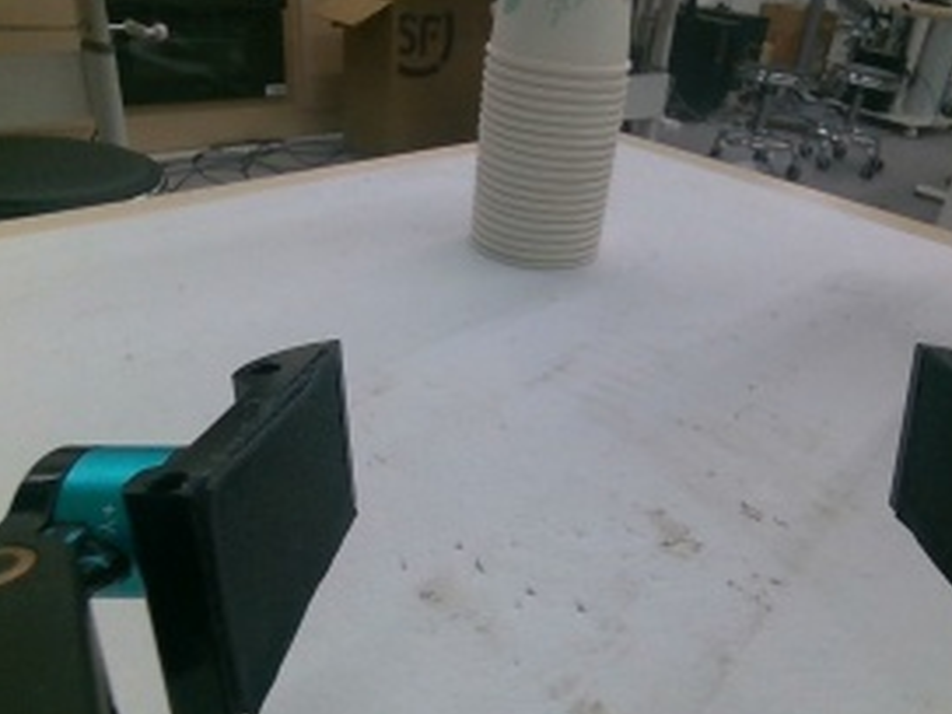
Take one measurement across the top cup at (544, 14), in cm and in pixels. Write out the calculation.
Actual size ≈ 6.2 cm
Endpoints: (495, 14), (628, 14)
Apparent size = 628 - 495 = 133 px
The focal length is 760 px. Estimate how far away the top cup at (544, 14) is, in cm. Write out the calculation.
Distance = focal length · actual size / apparent size = 760 · 6.2 / 133 = 35.4 cm
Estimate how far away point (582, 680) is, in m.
0.184
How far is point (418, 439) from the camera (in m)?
0.259
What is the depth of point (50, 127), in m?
1.751
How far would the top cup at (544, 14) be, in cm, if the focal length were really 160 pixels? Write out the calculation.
Distance = focal length · actual size / apparent size = 160 · 6.2 / 133 = 7.5 cm
